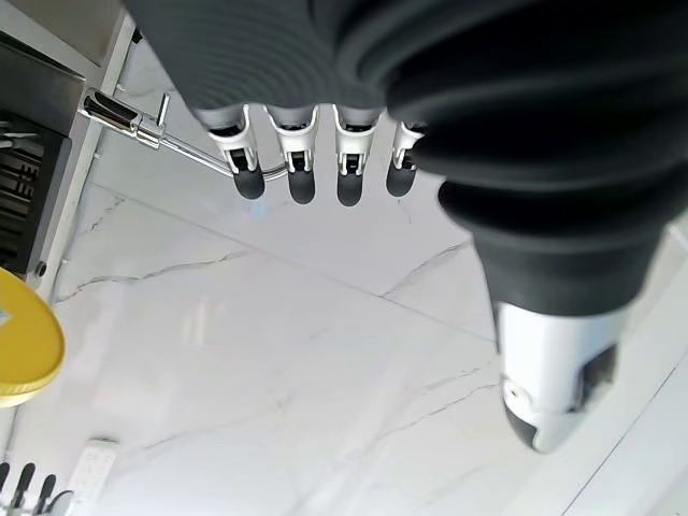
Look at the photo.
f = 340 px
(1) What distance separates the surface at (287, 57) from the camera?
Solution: Roughly 67 mm.
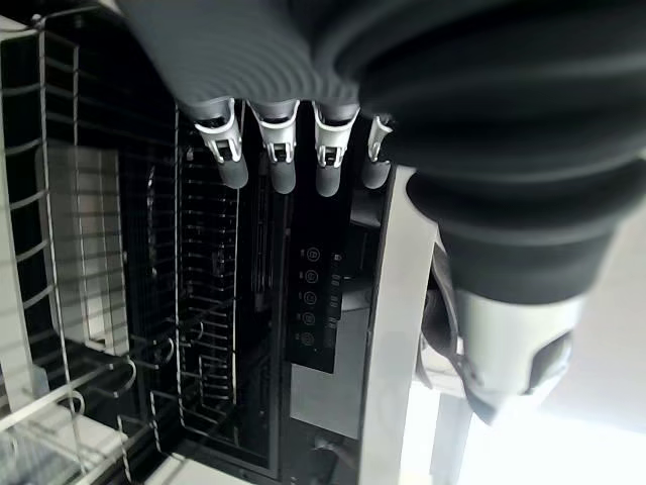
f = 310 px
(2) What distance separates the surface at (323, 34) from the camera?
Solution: Roughly 57 mm.
